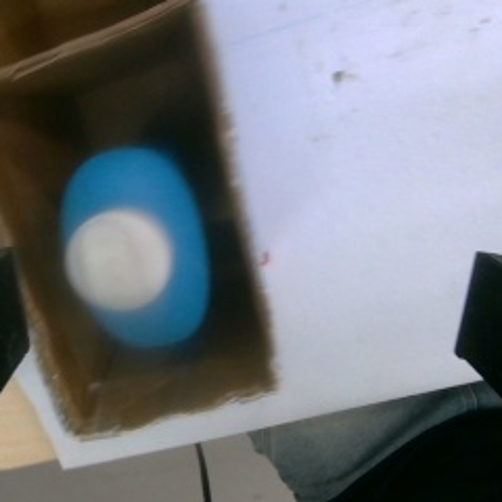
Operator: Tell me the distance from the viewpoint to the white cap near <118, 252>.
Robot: 5.4 in.
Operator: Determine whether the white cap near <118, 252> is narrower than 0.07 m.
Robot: Yes.
